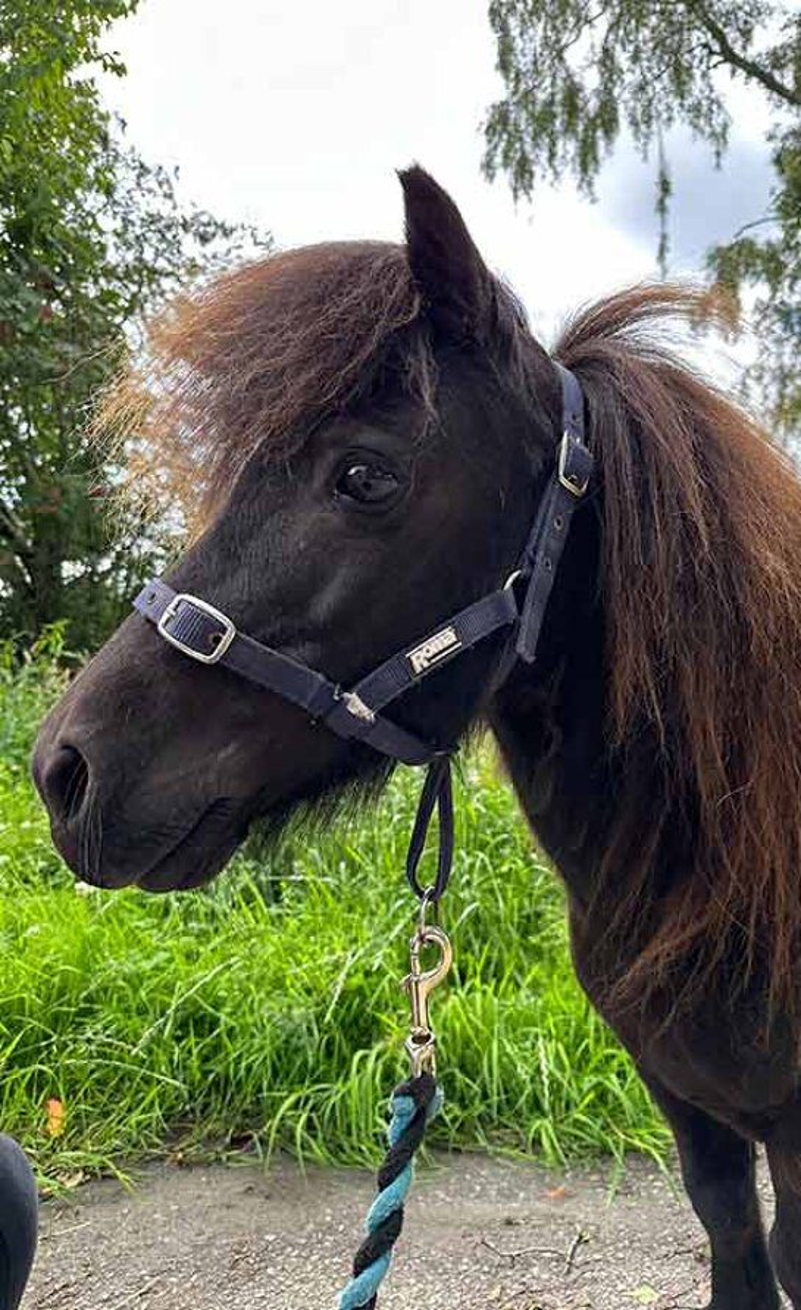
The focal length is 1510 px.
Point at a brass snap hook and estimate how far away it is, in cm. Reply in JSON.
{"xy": [422, 993], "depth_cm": 93.8}
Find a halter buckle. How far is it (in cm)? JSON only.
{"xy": [194, 630], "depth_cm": 85.4}
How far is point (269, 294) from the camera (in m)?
0.92
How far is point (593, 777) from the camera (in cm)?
98.7
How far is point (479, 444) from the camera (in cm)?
90.4
